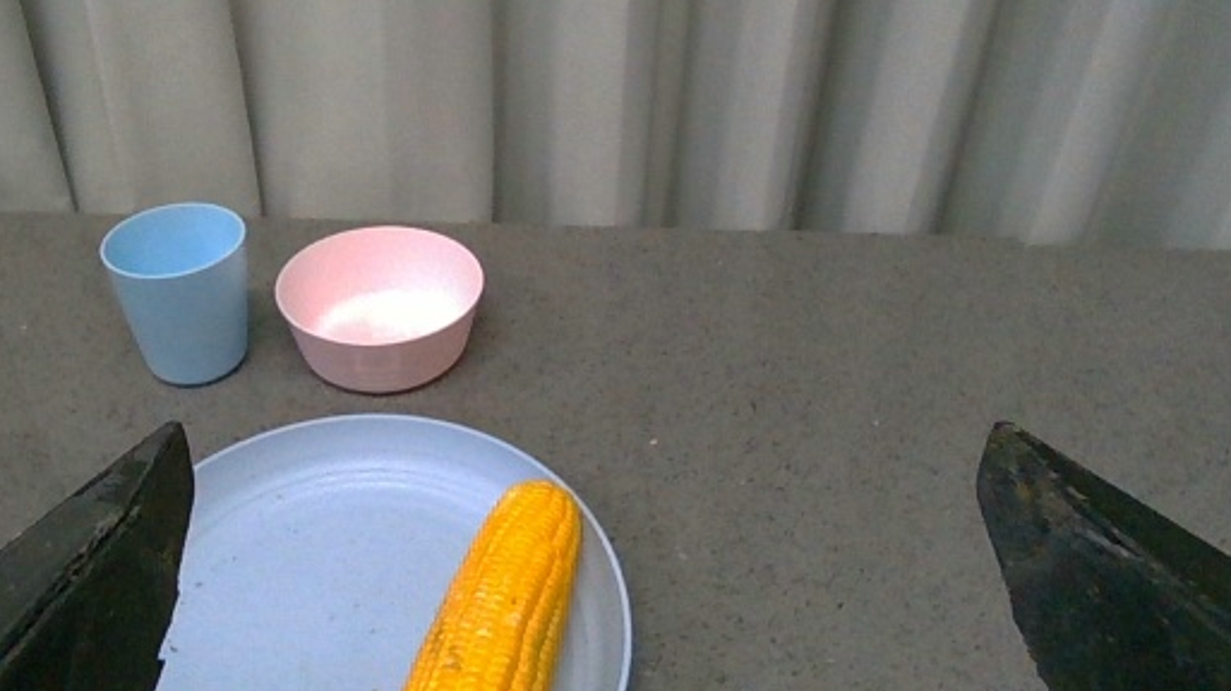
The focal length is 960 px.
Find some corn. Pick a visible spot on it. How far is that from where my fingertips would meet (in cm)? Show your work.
Where the fingertips would meet: at (563, 447), depth ≈ 10.0 cm
Corn: at (483, 649), depth ≈ 34.3 cm
Forward = object depth - fingertip depth = 34.3 - 10.0 = 24.3 cm
Right of the fingertips ≈ -1.0 cm
Down from the fingertips ≈ 12.8 cm
Straight-line distance = √(forward² + right² + down²) = √(24.3² + (-1.0)² + 12.8²) = 27.5 cm
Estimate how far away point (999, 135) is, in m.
0.691
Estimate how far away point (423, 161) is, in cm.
68.1
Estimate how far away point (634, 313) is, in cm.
61.0
